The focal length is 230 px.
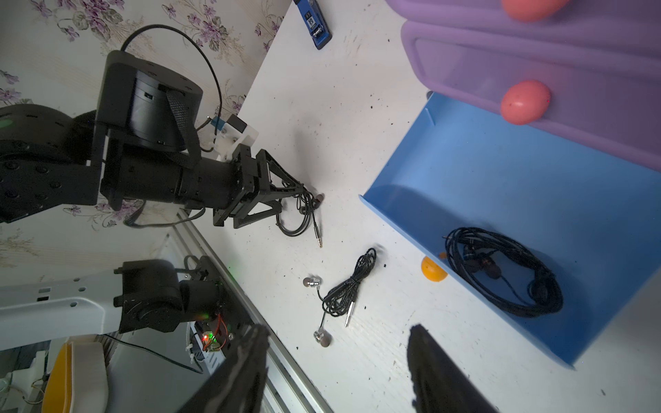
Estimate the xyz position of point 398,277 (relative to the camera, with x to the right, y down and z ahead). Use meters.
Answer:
(0.076, 0.077, 0.267)

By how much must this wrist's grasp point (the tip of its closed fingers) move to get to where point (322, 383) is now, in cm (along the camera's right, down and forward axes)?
(-1.4, 15.2, 18.8)

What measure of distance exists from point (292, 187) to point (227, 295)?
0.224 meters

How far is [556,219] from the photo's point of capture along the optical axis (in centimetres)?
20.3

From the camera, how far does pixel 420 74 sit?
20.3 cm

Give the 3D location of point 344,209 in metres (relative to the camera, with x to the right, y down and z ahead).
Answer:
(0.017, 0.005, 0.332)

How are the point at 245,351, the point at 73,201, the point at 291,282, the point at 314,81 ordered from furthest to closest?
the point at 314,81 → the point at 291,282 → the point at 73,201 → the point at 245,351

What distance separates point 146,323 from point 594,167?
1.712 ft

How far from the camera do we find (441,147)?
0.274 m

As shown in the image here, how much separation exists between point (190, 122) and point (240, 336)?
0.304m

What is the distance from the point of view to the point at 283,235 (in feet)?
1.264

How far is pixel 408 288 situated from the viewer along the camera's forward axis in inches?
10.16

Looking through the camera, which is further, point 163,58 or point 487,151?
point 163,58

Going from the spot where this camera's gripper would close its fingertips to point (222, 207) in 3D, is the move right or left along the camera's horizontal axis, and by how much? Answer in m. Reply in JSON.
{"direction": "left", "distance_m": 0.132}

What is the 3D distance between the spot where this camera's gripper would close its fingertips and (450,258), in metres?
0.147

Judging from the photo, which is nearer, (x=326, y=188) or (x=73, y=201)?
(x=73, y=201)

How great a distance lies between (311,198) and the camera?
363mm

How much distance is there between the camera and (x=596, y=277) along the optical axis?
181 millimetres

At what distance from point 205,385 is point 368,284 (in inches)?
9.29

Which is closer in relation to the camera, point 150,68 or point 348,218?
point 150,68

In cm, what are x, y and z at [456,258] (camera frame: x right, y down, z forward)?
(10.4, 4.1, 19.5)

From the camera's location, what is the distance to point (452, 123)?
27.1 cm

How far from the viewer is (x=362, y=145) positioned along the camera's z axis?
0.346 metres

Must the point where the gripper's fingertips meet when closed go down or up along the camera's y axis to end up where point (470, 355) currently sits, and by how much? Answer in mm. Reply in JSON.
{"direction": "down", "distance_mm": 78}

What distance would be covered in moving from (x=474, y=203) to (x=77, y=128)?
1.225ft

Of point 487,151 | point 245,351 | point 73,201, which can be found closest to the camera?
point 245,351

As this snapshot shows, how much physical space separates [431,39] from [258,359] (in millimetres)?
204
